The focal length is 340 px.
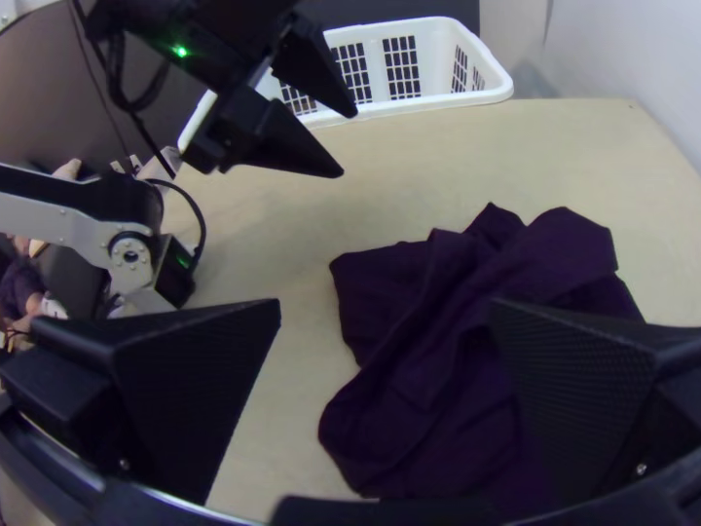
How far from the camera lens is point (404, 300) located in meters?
0.249

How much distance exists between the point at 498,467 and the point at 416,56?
2.649 ft

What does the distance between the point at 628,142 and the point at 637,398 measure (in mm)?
459

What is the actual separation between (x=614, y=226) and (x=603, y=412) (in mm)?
310

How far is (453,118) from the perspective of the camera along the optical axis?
39.7cm

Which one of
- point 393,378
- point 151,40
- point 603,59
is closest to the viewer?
point 151,40

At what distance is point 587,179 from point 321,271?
1.004 feet

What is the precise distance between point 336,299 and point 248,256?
0.362 feet

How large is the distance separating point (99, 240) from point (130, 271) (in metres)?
0.042

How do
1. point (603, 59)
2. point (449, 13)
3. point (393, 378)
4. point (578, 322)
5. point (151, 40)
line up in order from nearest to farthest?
1. point (578, 322)
2. point (151, 40)
3. point (393, 378)
4. point (603, 59)
5. point (449, 13)

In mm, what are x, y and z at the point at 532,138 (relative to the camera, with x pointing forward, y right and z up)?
(348, 223, 150)

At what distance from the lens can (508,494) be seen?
0.158 metres

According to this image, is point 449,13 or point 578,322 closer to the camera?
point 578,322

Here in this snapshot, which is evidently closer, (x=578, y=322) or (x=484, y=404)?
(x=578, y=322)

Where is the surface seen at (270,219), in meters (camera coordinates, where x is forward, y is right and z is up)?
(0.360, -0.089, 0.046)

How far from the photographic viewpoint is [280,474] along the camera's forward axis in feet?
0.709

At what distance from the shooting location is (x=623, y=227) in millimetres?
256

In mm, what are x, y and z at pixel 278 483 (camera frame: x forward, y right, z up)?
(212, -59, -170)

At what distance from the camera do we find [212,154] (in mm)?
156

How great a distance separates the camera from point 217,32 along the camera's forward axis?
14.9cm

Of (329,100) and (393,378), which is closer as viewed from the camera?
(393,378)

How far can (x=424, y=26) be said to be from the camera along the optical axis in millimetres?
616

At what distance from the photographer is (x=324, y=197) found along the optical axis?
1.184 ft
